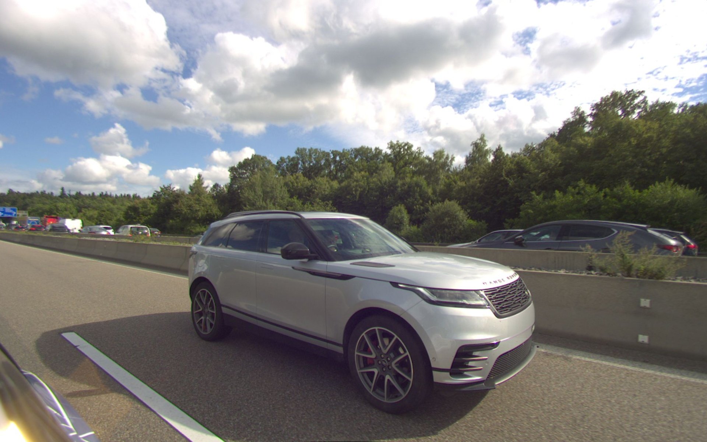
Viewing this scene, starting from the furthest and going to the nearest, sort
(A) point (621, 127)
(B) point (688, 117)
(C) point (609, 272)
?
(B) point (688, 117), (A) point (621, 127), (C) point (609, 272)

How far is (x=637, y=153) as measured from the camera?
3407 cm

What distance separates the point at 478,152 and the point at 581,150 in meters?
16.7

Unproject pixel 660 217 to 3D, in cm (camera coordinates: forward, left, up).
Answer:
(2681, -2279, 16)

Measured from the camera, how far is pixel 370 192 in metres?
59.0

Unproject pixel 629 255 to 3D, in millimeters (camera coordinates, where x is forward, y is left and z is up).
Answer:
(5563, -4267, -525)

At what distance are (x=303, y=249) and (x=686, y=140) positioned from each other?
40.7m

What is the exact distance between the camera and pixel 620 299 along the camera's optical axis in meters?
4.56

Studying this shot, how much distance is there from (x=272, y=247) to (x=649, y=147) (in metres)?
40.8

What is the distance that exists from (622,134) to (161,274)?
4275cm

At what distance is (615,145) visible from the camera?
3719cm

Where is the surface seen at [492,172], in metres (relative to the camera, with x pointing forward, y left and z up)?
(46.04, -18.11, 5.72)

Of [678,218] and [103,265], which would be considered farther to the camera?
[678,218]

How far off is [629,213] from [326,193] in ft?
148

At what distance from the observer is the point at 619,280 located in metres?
4.63

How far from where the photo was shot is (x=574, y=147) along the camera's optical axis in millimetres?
41890

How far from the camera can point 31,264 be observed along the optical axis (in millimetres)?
15615

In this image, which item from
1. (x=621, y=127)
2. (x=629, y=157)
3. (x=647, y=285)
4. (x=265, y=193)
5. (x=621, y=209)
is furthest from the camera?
(x=265, y=193)

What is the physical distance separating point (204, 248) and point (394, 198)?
49.8m

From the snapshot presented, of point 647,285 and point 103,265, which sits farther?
point 103,265

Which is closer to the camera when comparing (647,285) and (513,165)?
(647,285)

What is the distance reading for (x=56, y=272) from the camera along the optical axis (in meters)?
12.7

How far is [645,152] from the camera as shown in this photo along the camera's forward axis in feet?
111
